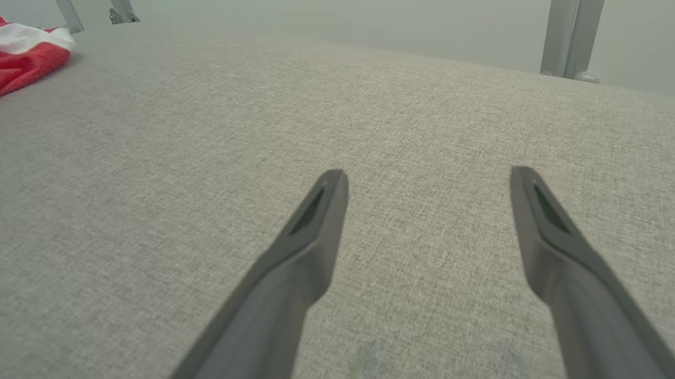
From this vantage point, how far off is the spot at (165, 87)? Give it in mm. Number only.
343

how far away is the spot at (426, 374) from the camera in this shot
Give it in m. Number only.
0.140

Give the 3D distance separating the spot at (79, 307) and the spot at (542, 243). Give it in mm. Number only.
185

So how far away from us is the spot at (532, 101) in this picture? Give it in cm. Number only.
27.1

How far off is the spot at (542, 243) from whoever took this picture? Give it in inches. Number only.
3.1

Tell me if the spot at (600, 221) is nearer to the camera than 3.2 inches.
No

